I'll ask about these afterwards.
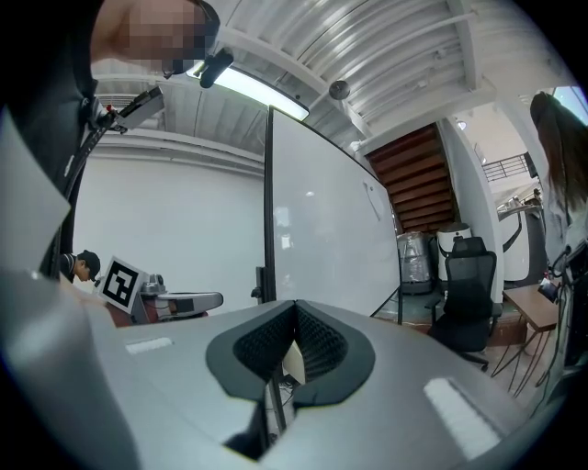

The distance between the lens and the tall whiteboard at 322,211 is 0.47 m.
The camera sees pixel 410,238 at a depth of 1.96 m.
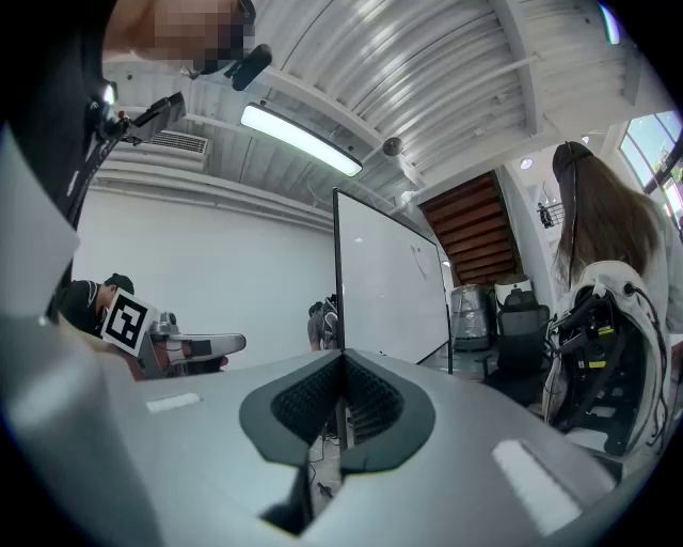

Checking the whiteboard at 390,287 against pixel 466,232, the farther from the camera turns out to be pixel 466,232.
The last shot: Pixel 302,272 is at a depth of 2.48 m.
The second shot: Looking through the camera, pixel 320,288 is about 2.61 m away.
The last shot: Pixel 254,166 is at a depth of 1.67 m.
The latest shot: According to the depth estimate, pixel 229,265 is 1.83 m from the camera.
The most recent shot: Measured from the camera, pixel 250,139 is 1.30 m away.
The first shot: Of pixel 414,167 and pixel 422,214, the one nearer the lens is pixel 414,167.
